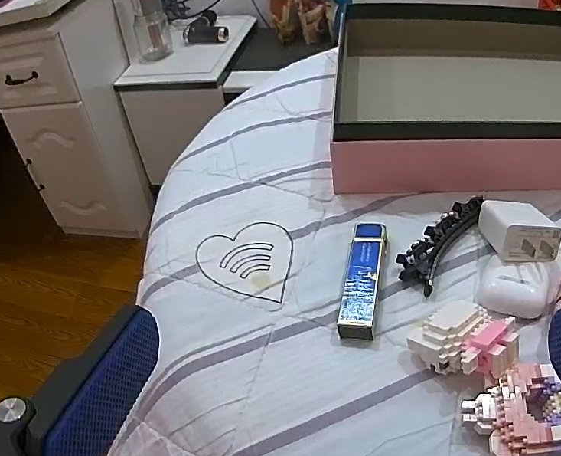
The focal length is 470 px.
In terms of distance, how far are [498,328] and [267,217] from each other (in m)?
0.176

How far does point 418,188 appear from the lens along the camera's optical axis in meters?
0.332

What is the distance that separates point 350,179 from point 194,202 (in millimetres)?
119

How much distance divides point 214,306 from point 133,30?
3.585ft

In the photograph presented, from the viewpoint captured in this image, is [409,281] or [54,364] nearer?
[409,281]

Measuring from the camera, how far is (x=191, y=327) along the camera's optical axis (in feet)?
0.915

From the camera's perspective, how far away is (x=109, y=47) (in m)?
1.106

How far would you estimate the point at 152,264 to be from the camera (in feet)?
1.060

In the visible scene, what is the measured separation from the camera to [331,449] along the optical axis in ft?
0.707

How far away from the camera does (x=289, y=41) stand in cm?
125.3

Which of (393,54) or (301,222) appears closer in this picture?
(301,222)

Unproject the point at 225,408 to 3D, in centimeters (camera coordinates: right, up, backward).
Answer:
(-3.2, -9.7, -24.1)

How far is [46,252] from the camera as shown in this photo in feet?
4.562

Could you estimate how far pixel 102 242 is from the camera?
1.389m

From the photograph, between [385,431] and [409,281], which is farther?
[409,281]

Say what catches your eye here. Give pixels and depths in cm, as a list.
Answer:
- table [223,434]: 23.1 cm

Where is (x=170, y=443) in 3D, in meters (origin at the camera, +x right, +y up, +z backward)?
(-0.062, -0.117, -0.234)

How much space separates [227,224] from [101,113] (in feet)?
3.089
